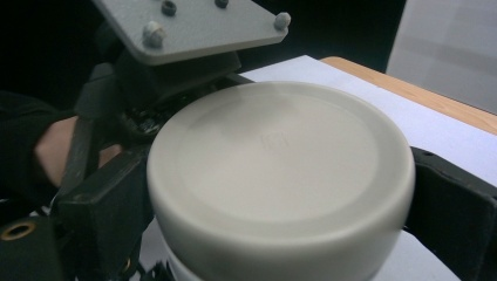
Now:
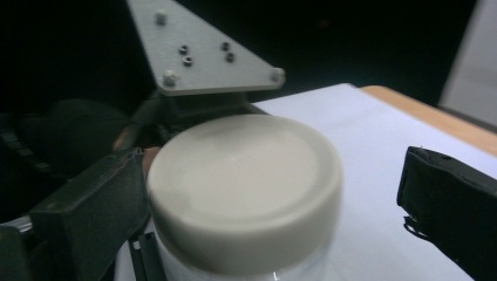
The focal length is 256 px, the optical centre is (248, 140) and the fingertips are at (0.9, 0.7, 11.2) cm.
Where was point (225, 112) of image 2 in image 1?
[208, 88]
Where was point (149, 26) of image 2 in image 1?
out of view
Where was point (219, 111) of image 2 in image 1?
[204, 85]
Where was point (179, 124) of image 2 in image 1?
[148, 110]
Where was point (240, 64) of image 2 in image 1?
[235, 11]
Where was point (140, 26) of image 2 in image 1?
out of view
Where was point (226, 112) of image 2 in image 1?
[209, 88]
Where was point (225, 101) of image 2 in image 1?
[214, 68]
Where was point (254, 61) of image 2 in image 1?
[251, 5]
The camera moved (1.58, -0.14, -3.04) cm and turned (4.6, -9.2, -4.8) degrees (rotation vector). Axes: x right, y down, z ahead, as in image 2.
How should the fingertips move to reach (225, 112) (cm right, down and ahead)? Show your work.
Match in image 1: (208, 88)
Lens distortion: small
Without the rotation = (208, 88) rotated by (-4.6, 9.2, 4.8) degrees = (253, 108)
Parallax in x = 253 − 225 = 28 px
Pixels from centre = 253 − 248 = 5 px
Depth = (focal length × move right − pixels from centre × move ahead) / parallax = (256 × 1.58 − 5 × (-3.04)) / 28 = (404.48 − (-15.2)) / 28 = 419.68 / 28 = 15.0 cm
Right of the camera = (x − centre x) × depth / focal length = (225 − 248) × 15.0 / 256 = -1.3 cm
Down from the camera = (y − centre y) × depth / focal length = (112 − 140) × 15.0 / 256 = -1.6 cm
From the fingertips = (right, down, depth) − fingertips = (-1.3, -1.6, 15.0) − (0.9, 0.7, 11.2) = (-2.2, -2.3, 3.8) cm
If I closed now, would that point be between the fingertips? no
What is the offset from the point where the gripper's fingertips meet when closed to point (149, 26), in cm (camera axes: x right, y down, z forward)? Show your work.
Match in image 1: out of view, so can't triangulate
Depth by eye ≈ 12.0 cm
Right of the camera = (x − centre x) × depth / focal length = (149 − 248) × 12.0 / 256 = -4.6 cm
Down from the camera = (y − centre y) × depth / focal length = (26 − 140) × 12.0 / 256 = -5.3 cm
From the fingertips = (right, down, depth) − fingertips = (-4.6, -5.3, 12.0) − (0.9, 0.7, 11.2) = (-5.5, -6.0, 0.8) cm
If I closed now, would that point be between the fingertips? no
